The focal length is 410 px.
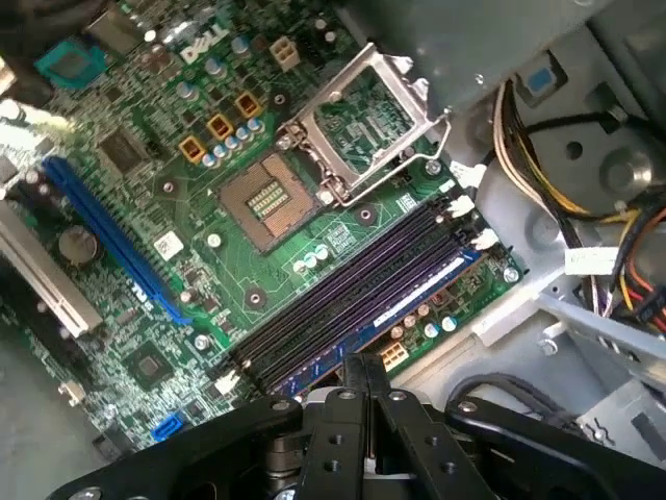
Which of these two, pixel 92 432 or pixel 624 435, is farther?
pixel 92 432

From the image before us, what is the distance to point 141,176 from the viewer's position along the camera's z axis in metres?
0.219

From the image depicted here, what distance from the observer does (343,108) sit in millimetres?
215

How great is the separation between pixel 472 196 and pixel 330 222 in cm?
7.6

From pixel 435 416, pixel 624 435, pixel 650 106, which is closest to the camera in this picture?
pixel 435 416

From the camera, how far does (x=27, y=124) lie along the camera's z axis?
21.6 cm

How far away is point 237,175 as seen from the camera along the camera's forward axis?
0.216 meters

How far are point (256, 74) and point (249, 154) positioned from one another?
4.1 centimetres

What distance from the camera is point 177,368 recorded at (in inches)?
9.05

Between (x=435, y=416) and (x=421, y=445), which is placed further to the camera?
(x=435, y=416)

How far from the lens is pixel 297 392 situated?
8.08 inches

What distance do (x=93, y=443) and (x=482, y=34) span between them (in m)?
0.270

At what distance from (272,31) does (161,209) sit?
0.110 meters

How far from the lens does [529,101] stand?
0.224 metres

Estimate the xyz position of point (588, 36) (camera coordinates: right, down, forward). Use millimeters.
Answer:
(138, -118, 221)

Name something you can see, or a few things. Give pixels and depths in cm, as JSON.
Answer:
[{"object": "processor socket", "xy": [266, 199], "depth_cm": 21.9}, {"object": "ram", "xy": [411, 300], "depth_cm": 19.9}, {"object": "motherboard", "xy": [187, 260], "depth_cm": 22.4}]

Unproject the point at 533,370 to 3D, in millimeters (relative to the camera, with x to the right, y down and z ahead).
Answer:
(119, 69, 244)

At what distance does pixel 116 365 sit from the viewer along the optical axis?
23.0 centimetres
